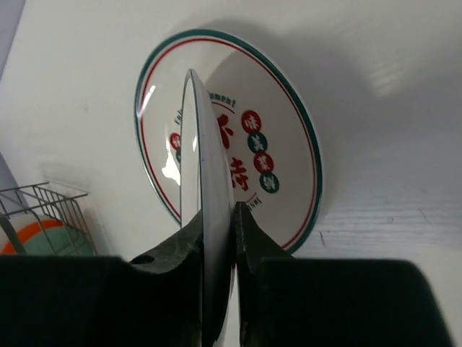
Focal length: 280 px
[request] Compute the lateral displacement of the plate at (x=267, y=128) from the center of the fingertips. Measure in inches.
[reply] Just about 1.0 inches to the right.
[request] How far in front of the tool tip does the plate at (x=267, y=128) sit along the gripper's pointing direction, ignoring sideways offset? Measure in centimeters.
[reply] It's 5.4 centimeters.
